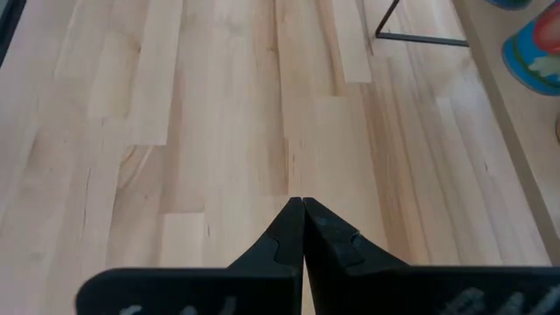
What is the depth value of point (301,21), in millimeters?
433 millimeters
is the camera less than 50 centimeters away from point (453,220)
yep
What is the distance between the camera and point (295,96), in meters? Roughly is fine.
0.38 meters
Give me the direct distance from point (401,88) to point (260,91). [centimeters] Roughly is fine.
21 centimeters
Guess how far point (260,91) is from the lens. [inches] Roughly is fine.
15 inches
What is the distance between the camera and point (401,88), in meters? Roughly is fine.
0.41 meters
